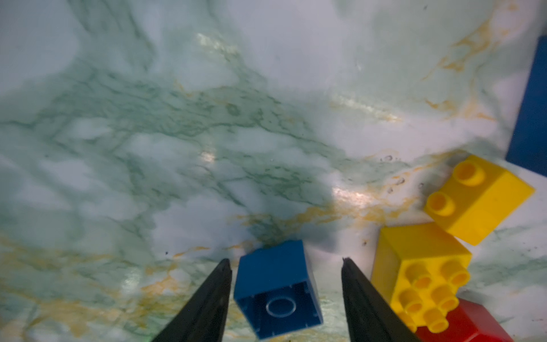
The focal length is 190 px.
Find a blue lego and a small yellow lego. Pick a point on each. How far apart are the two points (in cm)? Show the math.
Blue lego: at (274, 291), depth ~ 8.4 cm
Small yellow lego: at (483, 191), depth ~ 7.7 cm
Difference in the image plane ~ 9.4 cm
Depth difference = 8.4 - 7.7 = 0.7 cm
Total distance = sqrt(difference in the image plane**2 + depth difference**2) = sqrt(9.4**2 + 0.7**2) = 9.4 cm
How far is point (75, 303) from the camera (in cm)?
10.8
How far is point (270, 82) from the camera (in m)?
0.071
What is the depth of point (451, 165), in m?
0.089
